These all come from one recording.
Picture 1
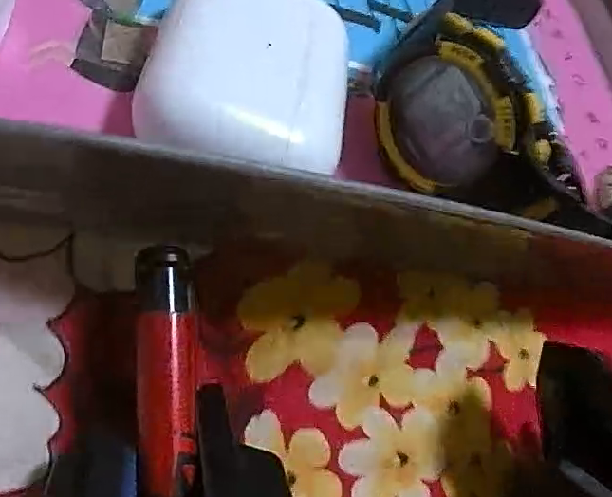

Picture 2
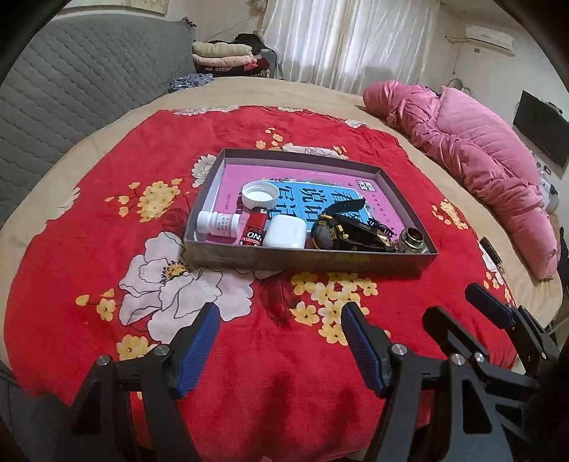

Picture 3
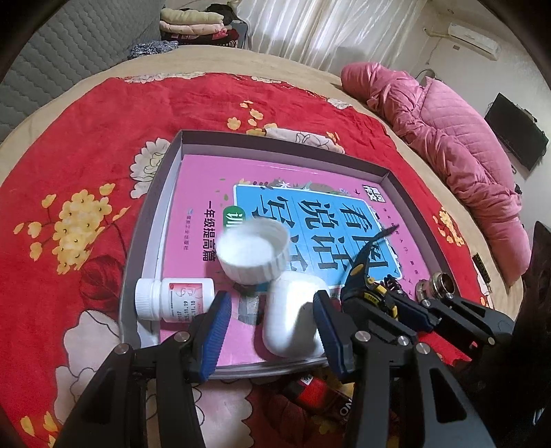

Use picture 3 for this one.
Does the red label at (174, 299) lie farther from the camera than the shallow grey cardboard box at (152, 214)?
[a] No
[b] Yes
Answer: [a] No
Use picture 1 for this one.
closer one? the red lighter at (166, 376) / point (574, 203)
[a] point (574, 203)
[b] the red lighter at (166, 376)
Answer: [b] the red lighter at (166, 376)
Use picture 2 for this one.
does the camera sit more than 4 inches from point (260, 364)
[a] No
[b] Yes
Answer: [b] Yes
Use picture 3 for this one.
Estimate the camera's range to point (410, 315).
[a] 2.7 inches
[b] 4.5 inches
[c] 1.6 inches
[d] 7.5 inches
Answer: [b] 4.5 inches
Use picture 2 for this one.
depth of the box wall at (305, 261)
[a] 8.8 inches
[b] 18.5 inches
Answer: [a] 8.8 inches
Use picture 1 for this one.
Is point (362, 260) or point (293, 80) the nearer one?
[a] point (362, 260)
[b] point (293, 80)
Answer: [b] point (293, 80)
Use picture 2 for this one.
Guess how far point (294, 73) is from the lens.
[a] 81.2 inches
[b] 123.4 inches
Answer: [a] 81.2 inches
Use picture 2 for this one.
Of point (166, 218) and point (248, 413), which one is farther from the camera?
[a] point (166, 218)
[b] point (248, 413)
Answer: [a] point (166, 218)
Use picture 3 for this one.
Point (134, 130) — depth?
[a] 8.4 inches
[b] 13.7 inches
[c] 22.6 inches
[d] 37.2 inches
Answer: [a] 8.4 inches
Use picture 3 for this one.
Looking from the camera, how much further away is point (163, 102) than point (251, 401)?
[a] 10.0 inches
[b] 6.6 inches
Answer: [b] 6.6 inches
